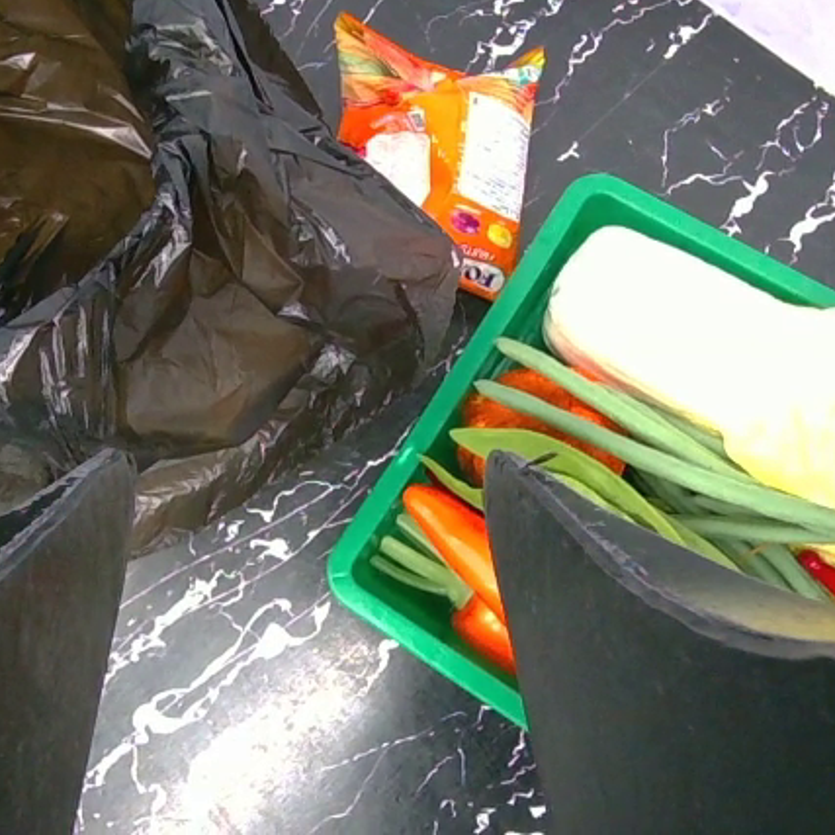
**Question:** Because of the trash bag at [28, 210], which side of the frame is the safe lane, left or right?
[A] left [B] right
**Answer:** [B]

**Question:** Which side should I shove the green tray at [597, 200] from, left or right, so it slides out of the frame across the more distant side edge?
[A] left [B] right
**Answer:** [B]

**Question:** Hit the trash bag at [28, 210] sideways toward the farthest side edge of the frame. Which way is that, left or right?
[A] left [B] right
**Answer:** [B]

